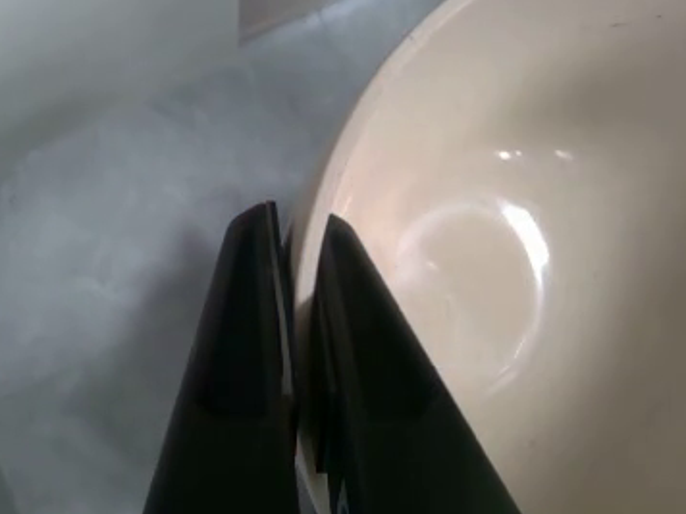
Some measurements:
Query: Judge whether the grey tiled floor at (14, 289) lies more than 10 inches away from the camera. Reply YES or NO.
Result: YES.
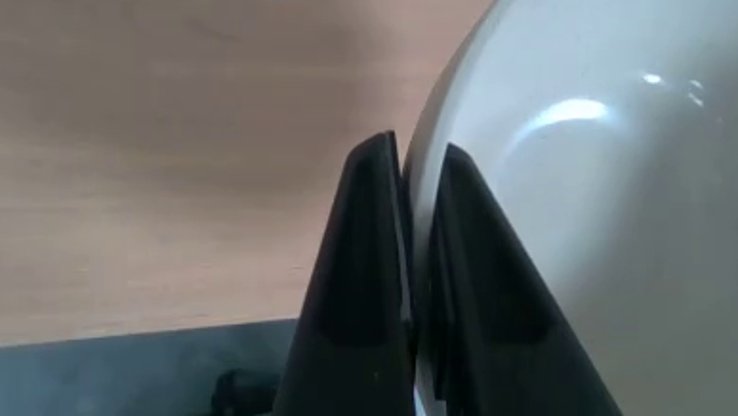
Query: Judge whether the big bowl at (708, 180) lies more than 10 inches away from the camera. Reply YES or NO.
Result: NO.
